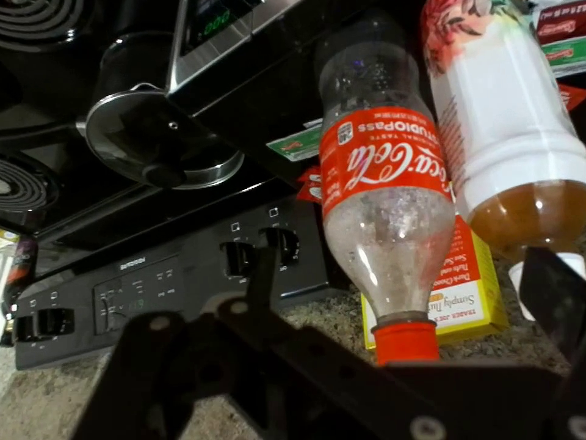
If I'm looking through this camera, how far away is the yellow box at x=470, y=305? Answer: It's 16.1 in away.
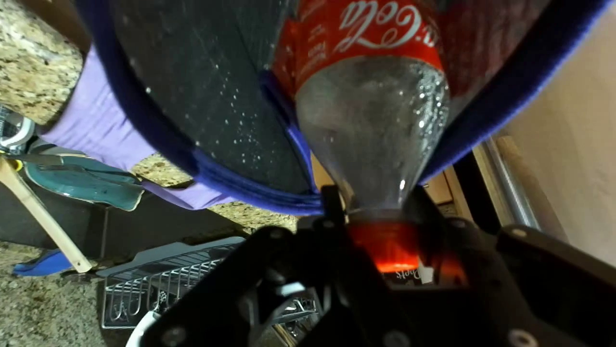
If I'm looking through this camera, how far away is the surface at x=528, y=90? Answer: It's 5.3 in away.
